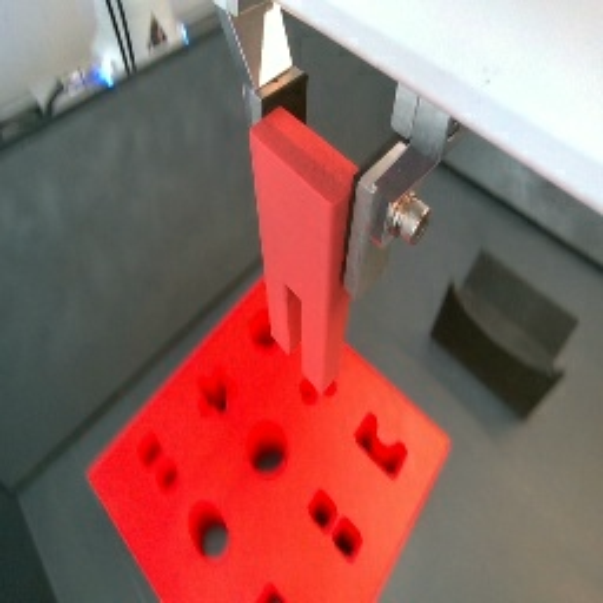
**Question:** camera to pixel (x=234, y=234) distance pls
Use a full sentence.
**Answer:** From where the picture was taken, pixel (x=234, y=234) is about 47.0 centimeters away.

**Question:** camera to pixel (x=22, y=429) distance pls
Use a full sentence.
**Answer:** From where the picture was taken, pixel (x=22, y=429) is about 36.0 centimeters away.

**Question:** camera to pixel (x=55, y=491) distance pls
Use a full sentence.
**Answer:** From where the picture was taken, pixel (x=55, y=491) is about 36.0 centimeters away.

